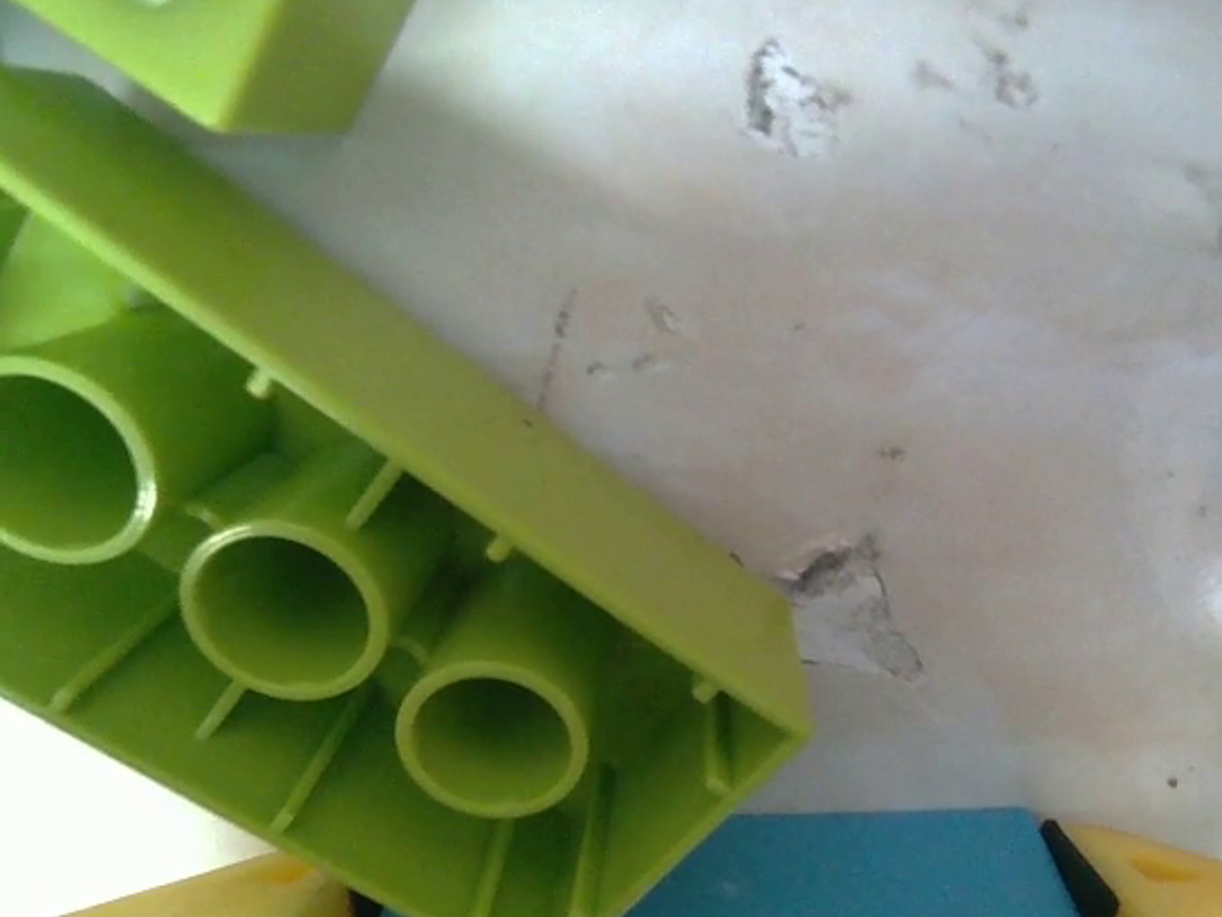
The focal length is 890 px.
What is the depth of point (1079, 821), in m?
0.092
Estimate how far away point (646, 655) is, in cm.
7.7
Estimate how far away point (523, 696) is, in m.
0.070
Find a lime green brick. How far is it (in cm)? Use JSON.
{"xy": [321, 581], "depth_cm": 6.5}
